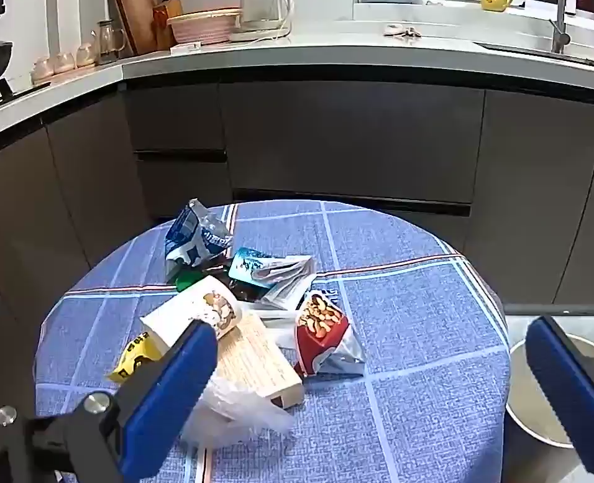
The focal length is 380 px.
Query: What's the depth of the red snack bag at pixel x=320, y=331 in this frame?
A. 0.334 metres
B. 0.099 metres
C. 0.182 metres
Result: A
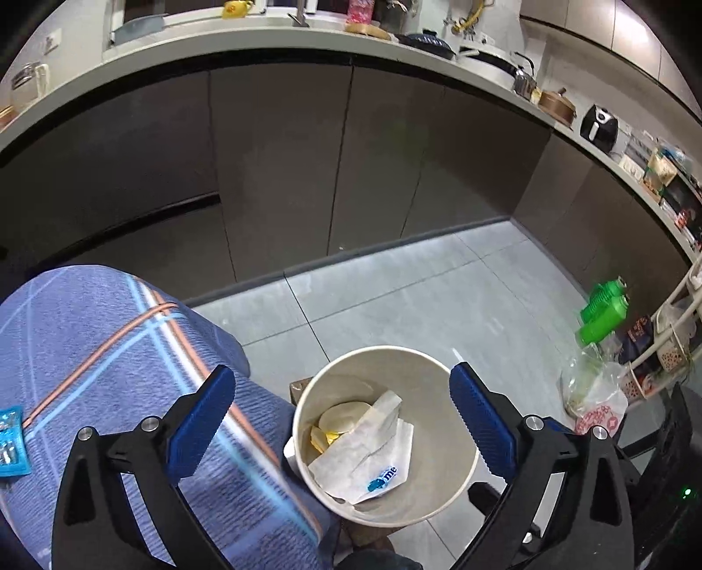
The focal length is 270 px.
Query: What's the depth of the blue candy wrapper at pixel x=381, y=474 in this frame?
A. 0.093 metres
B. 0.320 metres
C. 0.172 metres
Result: B
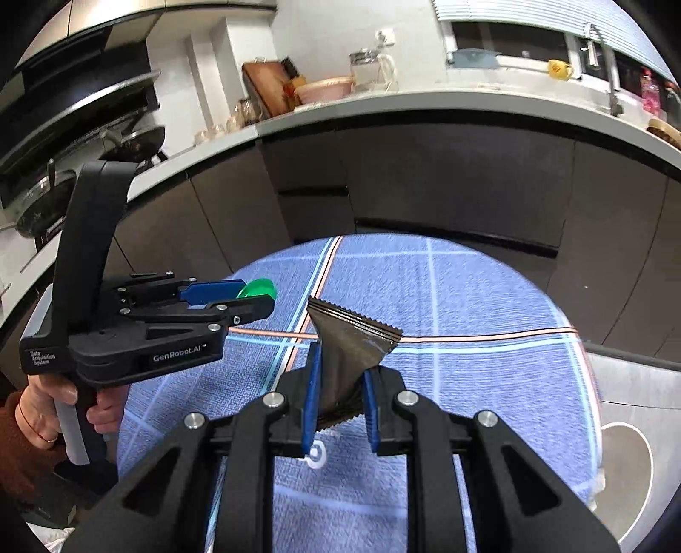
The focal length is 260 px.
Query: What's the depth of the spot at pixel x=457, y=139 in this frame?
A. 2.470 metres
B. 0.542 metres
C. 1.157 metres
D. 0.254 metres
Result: B
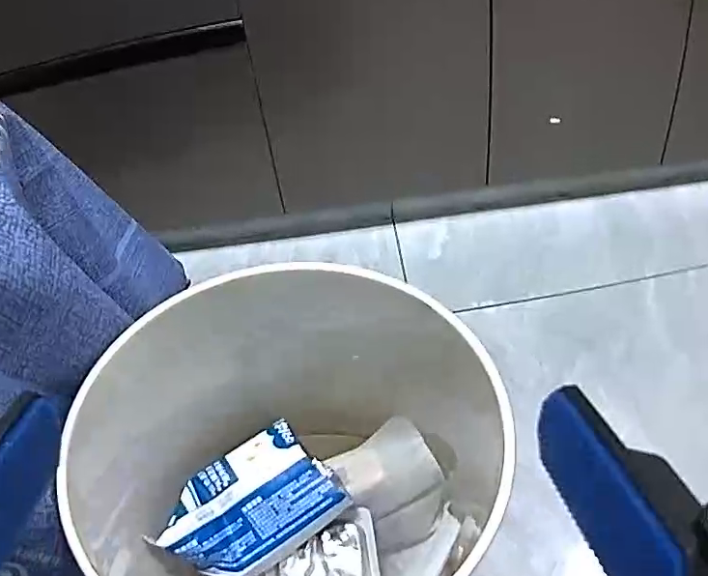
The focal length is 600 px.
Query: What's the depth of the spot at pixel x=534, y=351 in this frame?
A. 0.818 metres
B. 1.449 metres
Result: A
